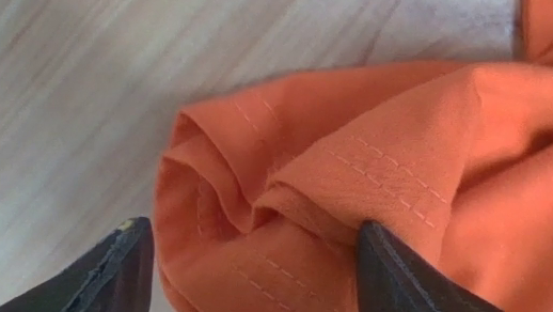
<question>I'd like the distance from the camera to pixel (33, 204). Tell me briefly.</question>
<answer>The camera is separated from pixel (33, 204) by 18.4 cm.</answer>
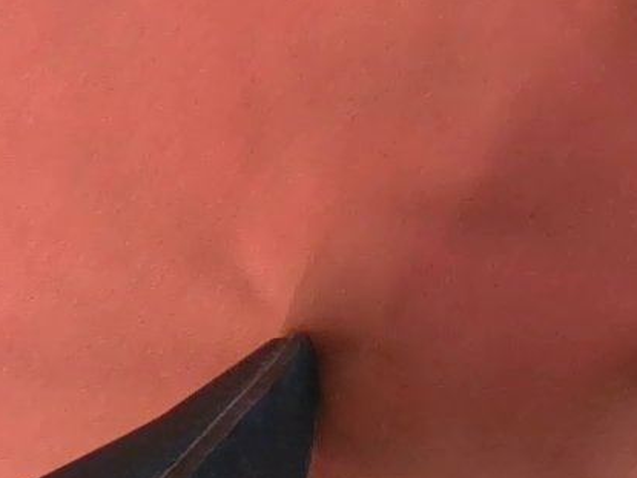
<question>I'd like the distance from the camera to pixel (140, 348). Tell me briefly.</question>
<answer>The camera is separated from pixel (140, 348) by 15.7 cm.</answer>
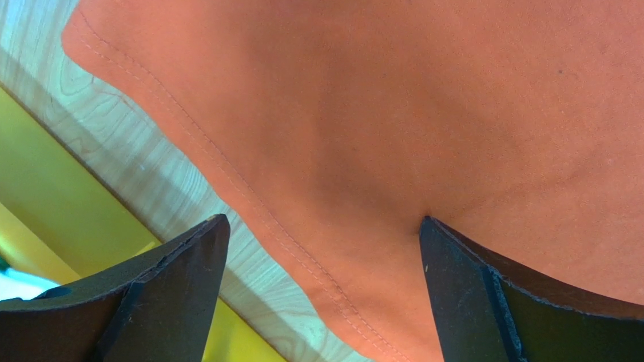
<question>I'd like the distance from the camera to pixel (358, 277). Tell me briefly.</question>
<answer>The camera is separated from pixel (358, 277) by 17.8 cm.</answer>
